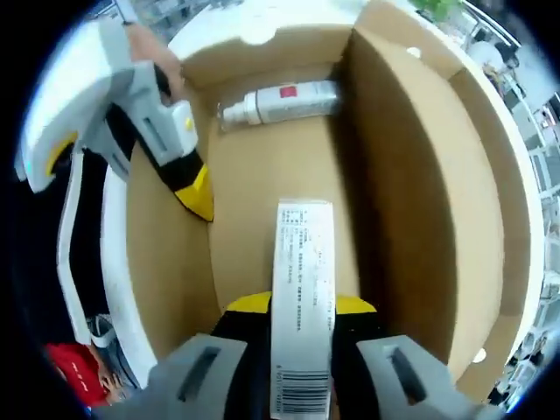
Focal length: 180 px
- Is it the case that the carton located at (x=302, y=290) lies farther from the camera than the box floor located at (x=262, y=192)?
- no
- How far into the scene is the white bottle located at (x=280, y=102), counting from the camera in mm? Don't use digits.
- one hundred forty-seven millimetres
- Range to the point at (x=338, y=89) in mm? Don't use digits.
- one hundred forty-nine millimetres
